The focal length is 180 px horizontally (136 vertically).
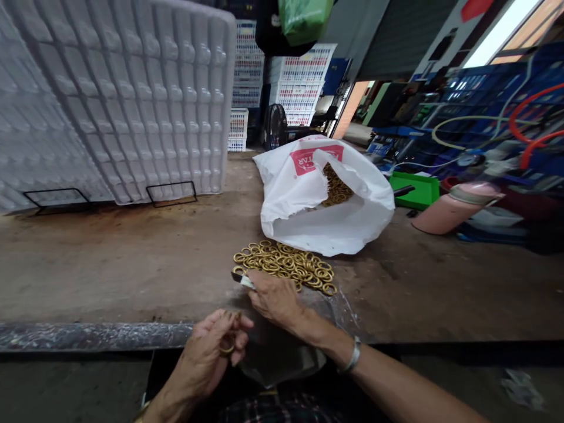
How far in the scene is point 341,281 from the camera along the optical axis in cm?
43.4

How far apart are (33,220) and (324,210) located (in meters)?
0.903

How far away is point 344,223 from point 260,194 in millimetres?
306

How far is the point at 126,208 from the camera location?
1.660ft

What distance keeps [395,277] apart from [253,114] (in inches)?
156.43

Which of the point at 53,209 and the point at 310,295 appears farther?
the point at 53,209

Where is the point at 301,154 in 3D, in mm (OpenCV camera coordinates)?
(53, -234, 595)

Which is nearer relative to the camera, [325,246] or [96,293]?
[96,293]

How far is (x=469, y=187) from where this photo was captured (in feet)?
1.863

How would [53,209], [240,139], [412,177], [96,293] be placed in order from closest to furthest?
1. [96,293]
2. [53,209]
3. [412,177]
4. [240,139]

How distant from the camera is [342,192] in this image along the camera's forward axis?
2.497ft

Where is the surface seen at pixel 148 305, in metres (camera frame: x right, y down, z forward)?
(-0.241, 0.230, 0.285)

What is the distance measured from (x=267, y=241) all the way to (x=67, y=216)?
2.086 feet

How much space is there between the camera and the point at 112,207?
0.497 metres

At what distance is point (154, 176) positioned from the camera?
0.480 meters

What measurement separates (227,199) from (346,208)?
0.385 m

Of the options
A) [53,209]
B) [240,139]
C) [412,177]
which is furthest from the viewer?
[240,139]

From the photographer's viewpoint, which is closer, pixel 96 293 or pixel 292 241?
pixel 96 293

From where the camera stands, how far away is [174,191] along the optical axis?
56.2 cm

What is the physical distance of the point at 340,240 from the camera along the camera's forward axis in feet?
1.750

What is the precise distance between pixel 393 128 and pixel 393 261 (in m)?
0.736

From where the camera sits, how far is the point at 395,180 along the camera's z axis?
87.5cm

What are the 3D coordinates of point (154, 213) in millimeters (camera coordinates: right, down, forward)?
(-406, 7, 507)
